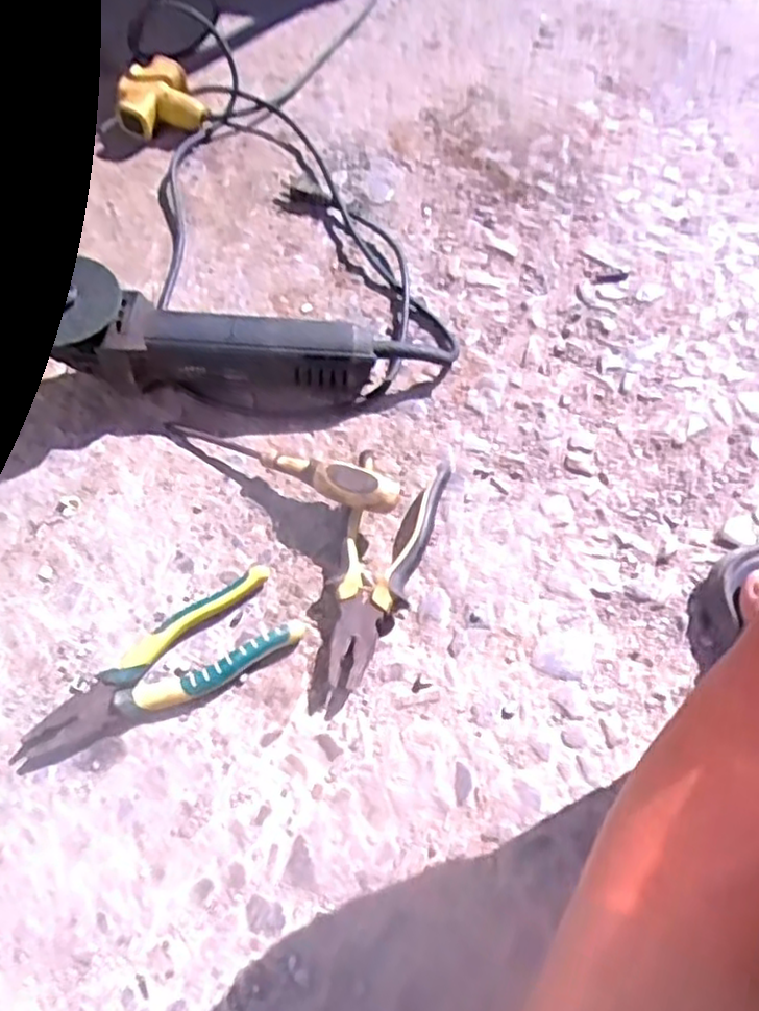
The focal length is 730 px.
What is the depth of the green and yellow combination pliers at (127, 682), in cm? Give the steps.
Edges: (44, 768), (287, 622)
True size across the view ≈ 19.9 cm
Size in pixels = √((287 − 44)² + (768 − 622)²) = 283 px
Distance from the camera = focal length × true size ÷ size in pixels = 730 × 19.9 ÷ 283 = 51.3 cm
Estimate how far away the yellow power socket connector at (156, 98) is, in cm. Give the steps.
Edges: (115, 109), (208, 109)
True size across the view ≈ 10.2 cm
Size in pixels = 208 − 115 = 93 px
Distance from the camera = focal length × true size ÷ size in pixels = 730 × 10.2 ÷ 93 = 80.1 cm
